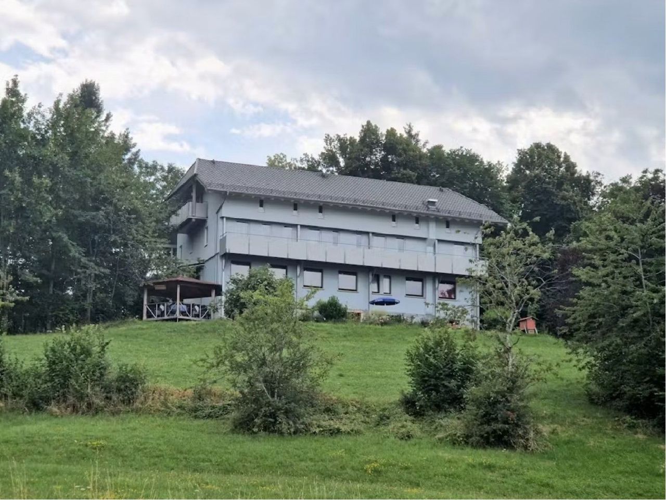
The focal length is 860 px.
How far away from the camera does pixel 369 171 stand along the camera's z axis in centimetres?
6712

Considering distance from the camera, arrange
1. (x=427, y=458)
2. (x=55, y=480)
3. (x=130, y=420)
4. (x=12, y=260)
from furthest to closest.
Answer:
(x=12, y=260), (x=130, y=420), (x=427, y=458), (x=55, y=480)

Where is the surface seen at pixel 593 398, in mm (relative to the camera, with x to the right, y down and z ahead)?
(7412, 4205, 24453)

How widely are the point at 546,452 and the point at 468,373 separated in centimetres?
412

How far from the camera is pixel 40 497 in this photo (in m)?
13.2

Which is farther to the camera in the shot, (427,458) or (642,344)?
(642,344)

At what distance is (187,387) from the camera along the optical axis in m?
24.7

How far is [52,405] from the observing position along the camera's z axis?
22.6 metres

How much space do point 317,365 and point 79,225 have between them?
30834 mm

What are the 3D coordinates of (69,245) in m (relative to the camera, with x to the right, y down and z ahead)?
(-14.15, -0.27, 46.31)

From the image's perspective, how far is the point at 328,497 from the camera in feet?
46.4

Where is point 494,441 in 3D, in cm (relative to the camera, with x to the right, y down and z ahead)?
(372, 441, 1984)

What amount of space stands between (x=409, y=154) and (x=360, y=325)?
27.8 m

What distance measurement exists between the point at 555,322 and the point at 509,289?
25.2 m

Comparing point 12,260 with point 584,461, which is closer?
point 584,461

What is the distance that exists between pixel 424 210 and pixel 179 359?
25689 millimetres

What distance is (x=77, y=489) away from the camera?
13797 mm

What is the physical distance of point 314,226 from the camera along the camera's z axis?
50.5 metres

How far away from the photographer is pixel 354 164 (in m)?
66.4

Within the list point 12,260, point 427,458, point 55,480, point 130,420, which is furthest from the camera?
point 12,260

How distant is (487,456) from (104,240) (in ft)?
116

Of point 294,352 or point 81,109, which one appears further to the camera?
point 81,109

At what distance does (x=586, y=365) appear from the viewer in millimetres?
24531
